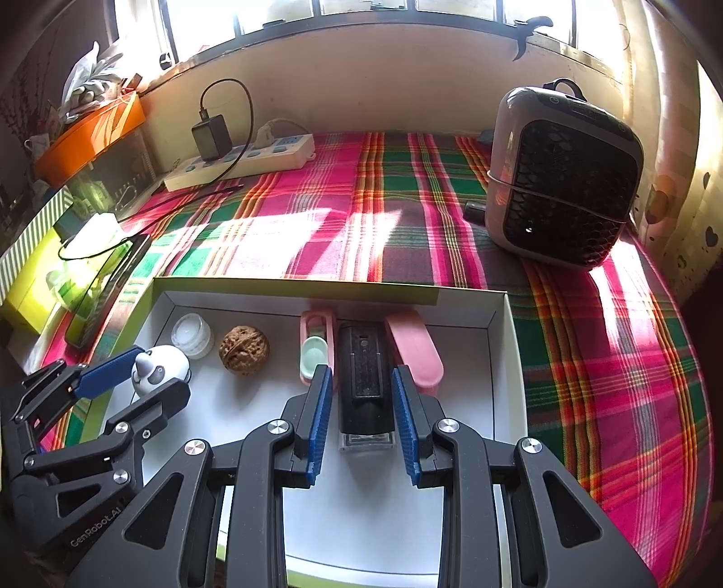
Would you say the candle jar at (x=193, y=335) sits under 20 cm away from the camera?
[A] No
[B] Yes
[B]
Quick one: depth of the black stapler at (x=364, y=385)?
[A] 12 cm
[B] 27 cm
[A]
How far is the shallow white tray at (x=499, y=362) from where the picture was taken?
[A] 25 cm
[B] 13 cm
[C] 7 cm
[B]
